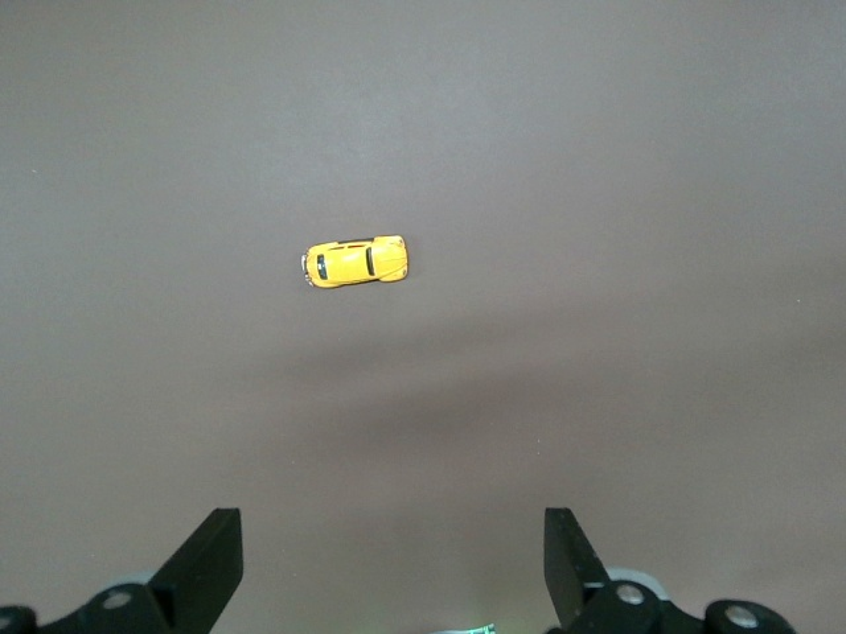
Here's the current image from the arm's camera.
depth of the car = 0.529 metres
the car max extent = 0.110 metres
breadth of the car = 0.043 metres
